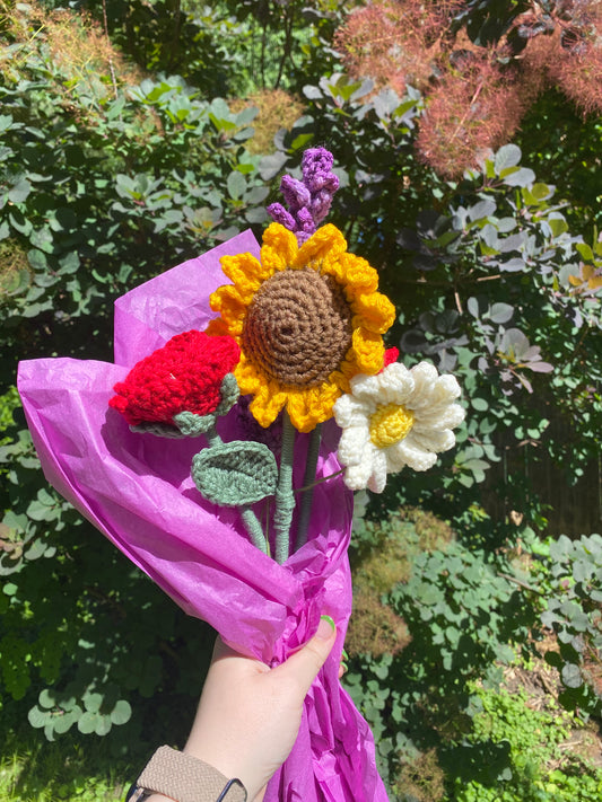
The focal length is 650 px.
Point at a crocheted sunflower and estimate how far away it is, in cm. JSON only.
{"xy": [302, 323], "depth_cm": 34.7}
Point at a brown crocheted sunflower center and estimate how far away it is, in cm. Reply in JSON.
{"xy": [298, 327], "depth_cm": 34.7}
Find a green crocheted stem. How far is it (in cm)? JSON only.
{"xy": [285, 492], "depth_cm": 39.0}
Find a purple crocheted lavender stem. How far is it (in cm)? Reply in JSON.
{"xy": [306, 194], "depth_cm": 38.2}
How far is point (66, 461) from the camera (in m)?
0.365
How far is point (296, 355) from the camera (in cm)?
35.5
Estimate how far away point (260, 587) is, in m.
0.383
